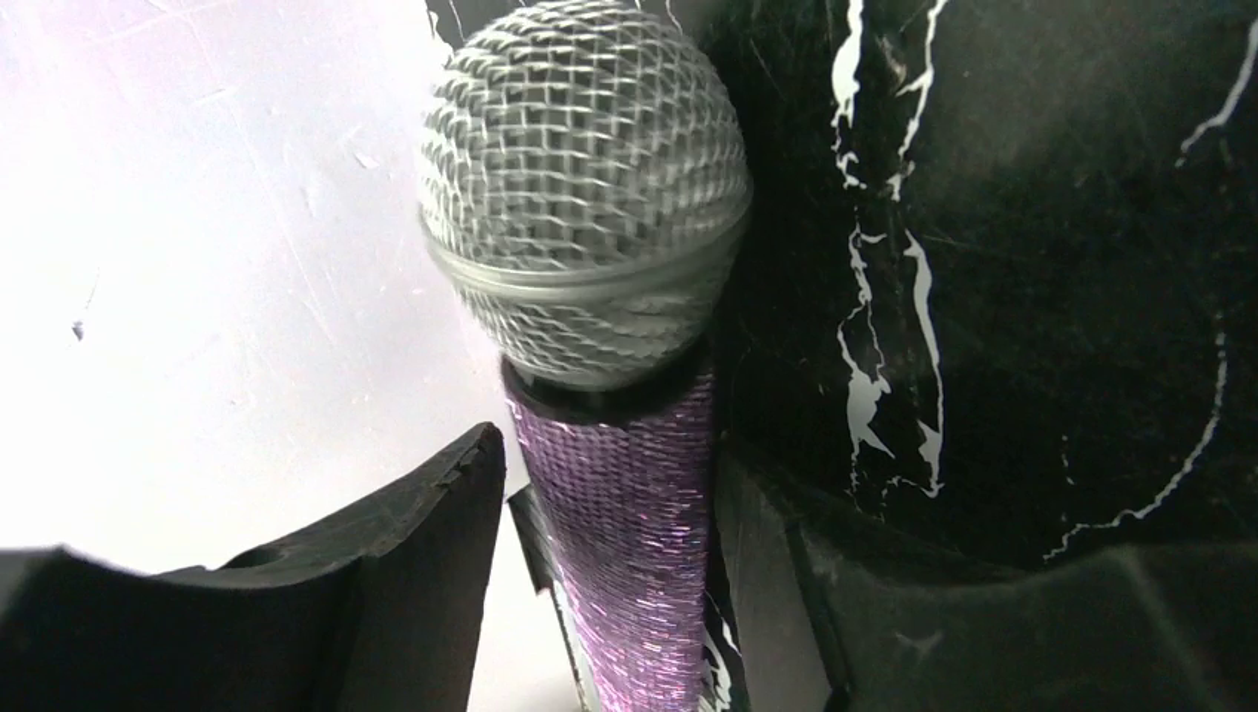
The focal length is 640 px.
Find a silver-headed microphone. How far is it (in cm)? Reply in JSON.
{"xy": [588, 181], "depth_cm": 8.2}
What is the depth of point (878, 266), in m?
0.094
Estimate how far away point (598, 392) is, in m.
0.105
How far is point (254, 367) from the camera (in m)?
0.234
